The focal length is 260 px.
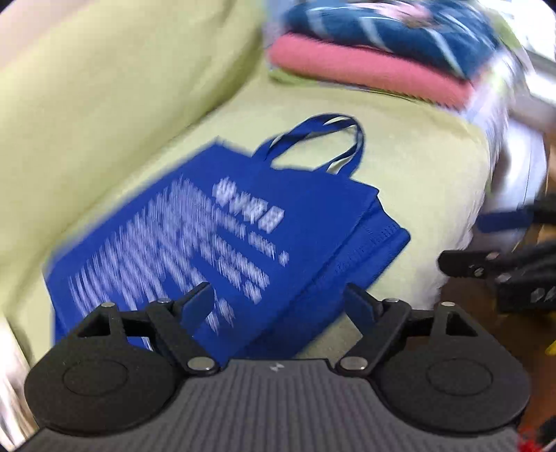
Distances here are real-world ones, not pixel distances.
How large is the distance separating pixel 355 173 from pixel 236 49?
0.45 metres

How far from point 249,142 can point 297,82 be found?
0.792 feet

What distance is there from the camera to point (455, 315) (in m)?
0.08

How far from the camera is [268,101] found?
1.911 ft

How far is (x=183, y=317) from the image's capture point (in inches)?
3.89

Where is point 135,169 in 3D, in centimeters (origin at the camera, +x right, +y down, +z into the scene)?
(-31.5, -15.1, 49.4)

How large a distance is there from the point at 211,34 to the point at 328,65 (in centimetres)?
27.6

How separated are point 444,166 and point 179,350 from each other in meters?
0.39

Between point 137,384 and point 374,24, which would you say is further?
point 374,24

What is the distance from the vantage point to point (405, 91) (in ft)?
1.29

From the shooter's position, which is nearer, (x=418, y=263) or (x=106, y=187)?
(x=418, y=263)

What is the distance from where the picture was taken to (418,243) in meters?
0.26

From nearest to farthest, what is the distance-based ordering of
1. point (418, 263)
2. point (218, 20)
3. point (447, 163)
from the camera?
point (418, 263)
point (447, 163)
point (218, 20)

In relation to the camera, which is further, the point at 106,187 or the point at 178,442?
the point at 106,187

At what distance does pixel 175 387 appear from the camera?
0.165ft

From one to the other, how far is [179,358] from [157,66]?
0.57 meters

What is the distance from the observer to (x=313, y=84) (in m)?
0.55

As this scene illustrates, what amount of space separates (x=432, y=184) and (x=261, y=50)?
0.54 meters

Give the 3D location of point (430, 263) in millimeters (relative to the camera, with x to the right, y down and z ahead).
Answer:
(156, 25, 245)

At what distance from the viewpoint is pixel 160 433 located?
0.117 feet

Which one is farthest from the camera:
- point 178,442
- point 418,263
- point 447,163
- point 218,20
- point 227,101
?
point 227,101

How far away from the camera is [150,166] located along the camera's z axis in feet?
1.69

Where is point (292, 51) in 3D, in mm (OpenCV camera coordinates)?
(27, -449, 512)
